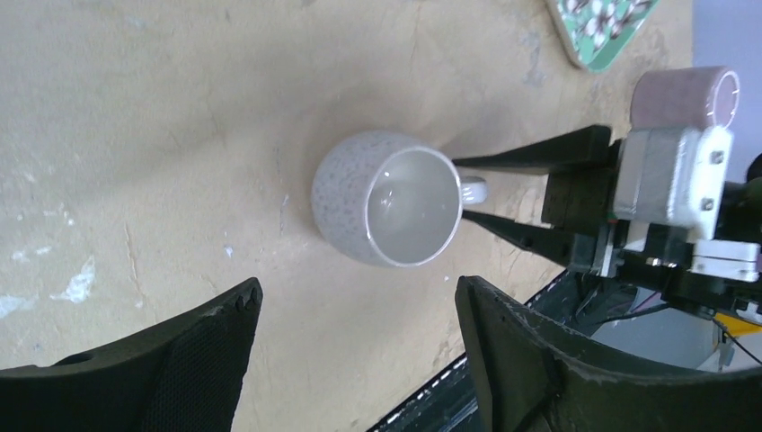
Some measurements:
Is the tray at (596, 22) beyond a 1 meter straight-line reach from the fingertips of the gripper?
no
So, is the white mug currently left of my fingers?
no
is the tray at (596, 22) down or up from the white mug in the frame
up
